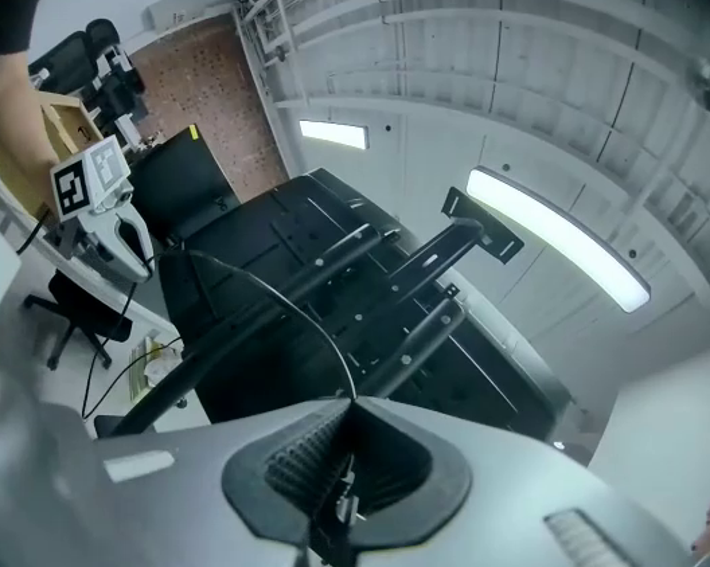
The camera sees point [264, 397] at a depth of 31.8 centimetres.
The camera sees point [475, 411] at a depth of 27.0 centimetres.
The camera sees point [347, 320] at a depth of 34.6 centimetres.
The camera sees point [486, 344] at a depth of 41.6 centimetres.
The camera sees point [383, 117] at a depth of 160.3 centimetres.
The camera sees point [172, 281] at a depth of 44.6 centimetres.
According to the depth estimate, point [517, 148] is 94.7 centimetres from the camera.
